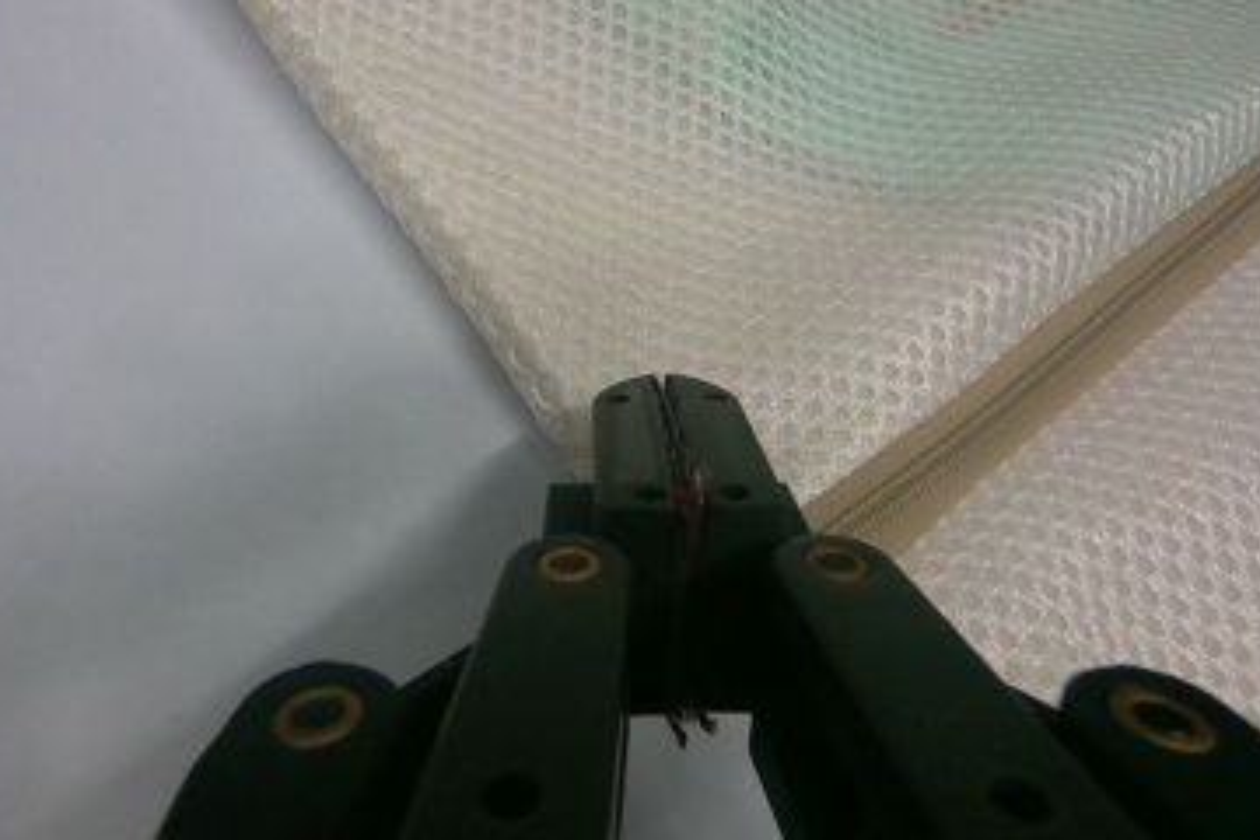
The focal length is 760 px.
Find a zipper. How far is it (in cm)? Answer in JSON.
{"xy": [1072, 351], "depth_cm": 12.8}
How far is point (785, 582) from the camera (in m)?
0.066
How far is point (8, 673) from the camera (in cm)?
9.2
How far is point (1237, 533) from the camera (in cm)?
12.2
